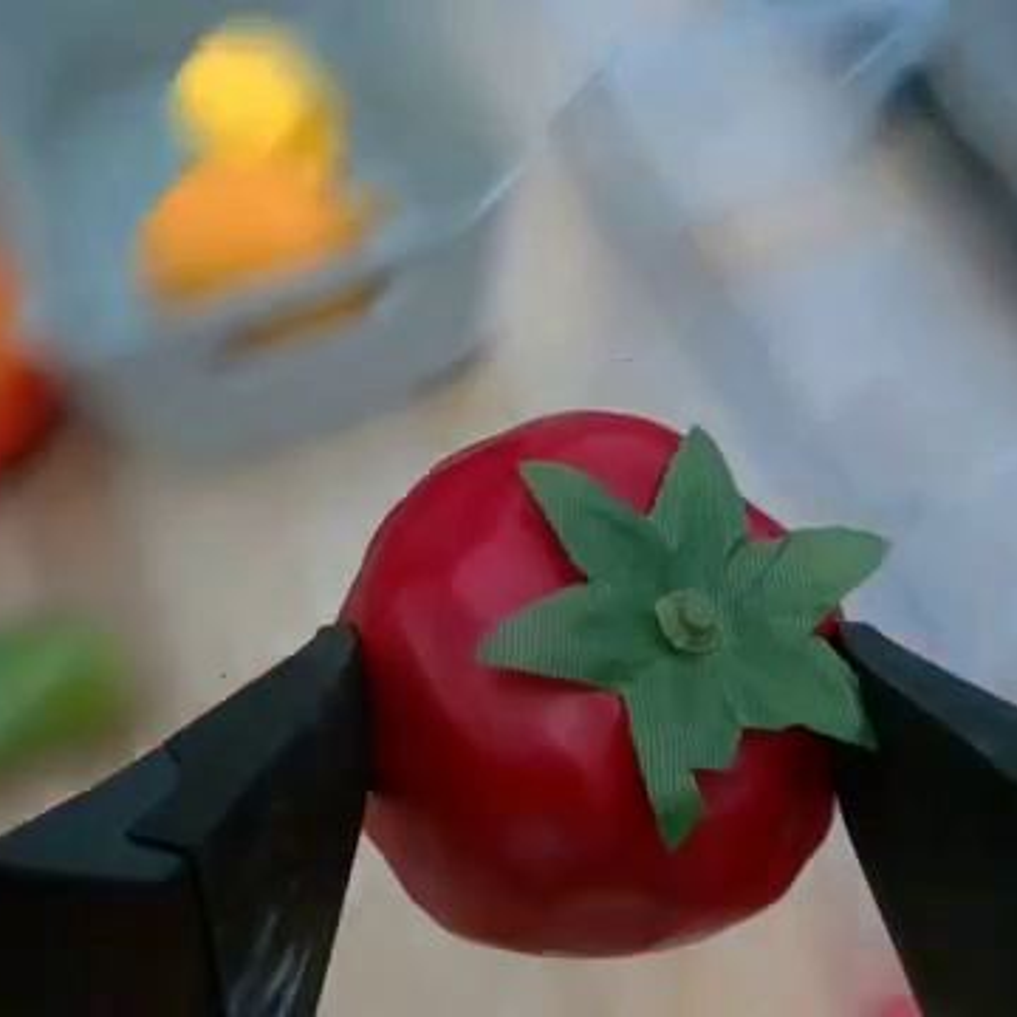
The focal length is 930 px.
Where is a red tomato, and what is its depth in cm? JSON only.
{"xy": [512, 817], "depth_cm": 8.8}
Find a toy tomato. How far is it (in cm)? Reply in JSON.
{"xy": [589, 611], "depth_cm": 9.0}
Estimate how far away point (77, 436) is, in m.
0.306
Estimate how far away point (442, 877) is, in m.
0.096
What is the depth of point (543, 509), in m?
0.096
